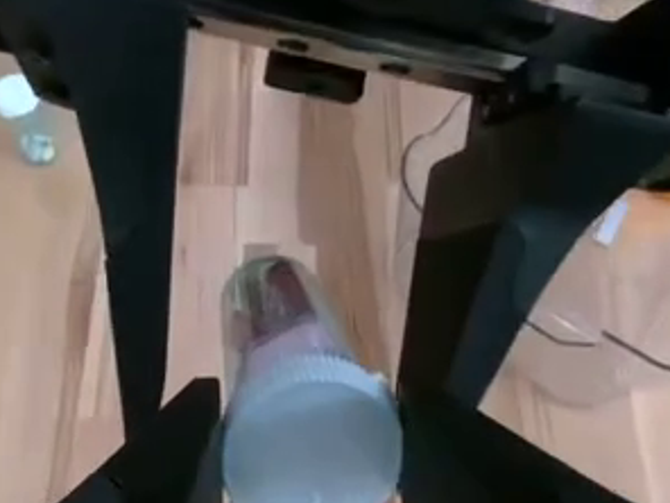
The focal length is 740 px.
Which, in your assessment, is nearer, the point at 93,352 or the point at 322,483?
the point at 322,483

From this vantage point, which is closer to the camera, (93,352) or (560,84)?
(560,84)

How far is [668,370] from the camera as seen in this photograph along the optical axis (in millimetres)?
433

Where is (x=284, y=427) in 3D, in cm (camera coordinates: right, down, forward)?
(-0.7, 2.4, 9.8)

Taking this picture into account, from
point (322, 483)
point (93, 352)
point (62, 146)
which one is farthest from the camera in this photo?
point (62, 146)

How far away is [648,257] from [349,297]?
183mm

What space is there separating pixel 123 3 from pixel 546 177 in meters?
0.082

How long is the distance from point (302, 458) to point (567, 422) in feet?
1.142

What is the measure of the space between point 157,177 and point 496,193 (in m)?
0.070

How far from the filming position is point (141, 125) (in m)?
0.112

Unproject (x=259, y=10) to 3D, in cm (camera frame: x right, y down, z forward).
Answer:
(-1.4, -4.2, 12.8)

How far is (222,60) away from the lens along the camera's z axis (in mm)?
506

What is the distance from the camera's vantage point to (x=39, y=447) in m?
0.379

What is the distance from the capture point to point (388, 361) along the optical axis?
0.421 meters

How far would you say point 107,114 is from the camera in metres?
0.111

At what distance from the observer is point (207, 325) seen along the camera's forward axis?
42.0 centimetres

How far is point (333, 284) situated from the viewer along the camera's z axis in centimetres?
43.9

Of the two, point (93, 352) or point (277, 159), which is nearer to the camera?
point (93, 352)

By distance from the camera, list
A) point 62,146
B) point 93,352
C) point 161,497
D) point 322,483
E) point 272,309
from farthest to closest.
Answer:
point 62,146 > point 93,352 > point 272,309 > point 322,483 > point 161,497

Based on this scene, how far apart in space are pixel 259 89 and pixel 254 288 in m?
0.370

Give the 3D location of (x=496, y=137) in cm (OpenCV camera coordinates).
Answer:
(3.3, -2.4, 15.8)

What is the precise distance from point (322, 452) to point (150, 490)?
3.6 cm

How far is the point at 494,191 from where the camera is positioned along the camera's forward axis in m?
0.151
